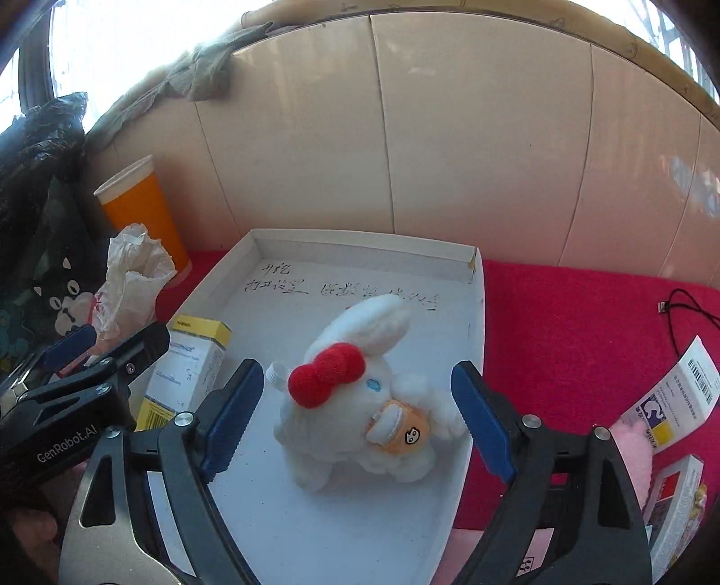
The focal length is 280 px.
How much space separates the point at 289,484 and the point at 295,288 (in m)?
0.186

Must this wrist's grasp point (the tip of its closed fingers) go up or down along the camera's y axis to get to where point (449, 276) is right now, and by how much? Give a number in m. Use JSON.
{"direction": "up", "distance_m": 0.053}

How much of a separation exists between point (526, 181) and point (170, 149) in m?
0.400

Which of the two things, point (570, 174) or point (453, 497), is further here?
point (570, 174)

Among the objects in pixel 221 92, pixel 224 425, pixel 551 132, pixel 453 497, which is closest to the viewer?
pixel 224 425

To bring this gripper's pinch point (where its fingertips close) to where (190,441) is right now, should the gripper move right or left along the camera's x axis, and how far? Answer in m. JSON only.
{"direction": "left", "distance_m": 0.049}

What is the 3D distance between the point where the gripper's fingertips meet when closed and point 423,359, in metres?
0.089

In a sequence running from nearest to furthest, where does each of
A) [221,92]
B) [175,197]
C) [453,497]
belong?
[453,497] → [221,92] → [175,197]

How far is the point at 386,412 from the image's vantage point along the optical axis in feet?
0.391

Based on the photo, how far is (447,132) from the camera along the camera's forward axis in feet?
0.659

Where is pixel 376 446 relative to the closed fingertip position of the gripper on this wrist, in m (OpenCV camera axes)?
(0.009, 0.037, -0.009)

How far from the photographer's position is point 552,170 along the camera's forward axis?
192 mm

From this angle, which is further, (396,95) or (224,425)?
(396,95)

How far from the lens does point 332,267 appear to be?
0.961ft

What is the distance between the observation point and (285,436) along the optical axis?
11.8cm

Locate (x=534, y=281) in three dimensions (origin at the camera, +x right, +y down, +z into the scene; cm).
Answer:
(18.4, -1.3, 24.4)

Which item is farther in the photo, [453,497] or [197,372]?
[197,372]

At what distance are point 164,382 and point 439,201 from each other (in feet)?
0.982

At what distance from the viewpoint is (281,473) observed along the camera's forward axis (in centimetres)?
15.3

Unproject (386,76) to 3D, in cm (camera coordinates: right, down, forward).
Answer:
(2.5, -18.0, 17.6)

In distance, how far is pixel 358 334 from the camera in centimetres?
12.4

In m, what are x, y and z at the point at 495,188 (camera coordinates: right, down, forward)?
(0.130, -0.099, 0.224)

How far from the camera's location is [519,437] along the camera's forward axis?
64mm

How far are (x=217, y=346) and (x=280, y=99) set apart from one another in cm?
22.8

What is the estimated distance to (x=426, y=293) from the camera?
25.0 cm

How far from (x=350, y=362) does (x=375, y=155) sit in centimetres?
19.5

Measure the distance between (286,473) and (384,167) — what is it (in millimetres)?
262
